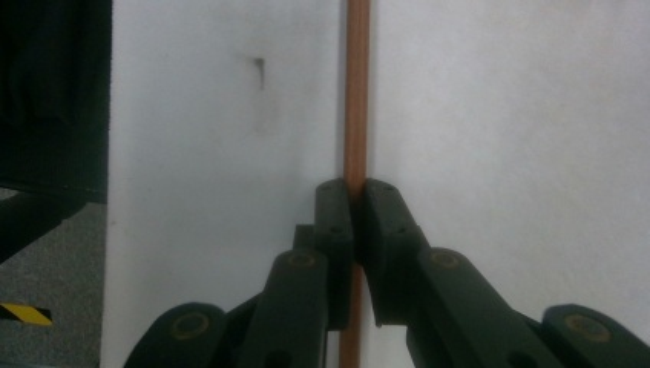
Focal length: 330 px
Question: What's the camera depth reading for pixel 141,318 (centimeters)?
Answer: Estimated at 12 cm.

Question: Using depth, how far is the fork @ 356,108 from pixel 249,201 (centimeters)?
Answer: 5 cm

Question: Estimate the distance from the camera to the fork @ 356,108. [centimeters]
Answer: About 10 cm.

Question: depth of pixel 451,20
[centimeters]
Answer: Roughly 10 cm from the viewpoint.

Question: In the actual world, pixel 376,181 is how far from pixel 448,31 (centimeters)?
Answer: Best guess: 5 cm.

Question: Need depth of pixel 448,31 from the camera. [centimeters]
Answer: Depth: 10 cm.

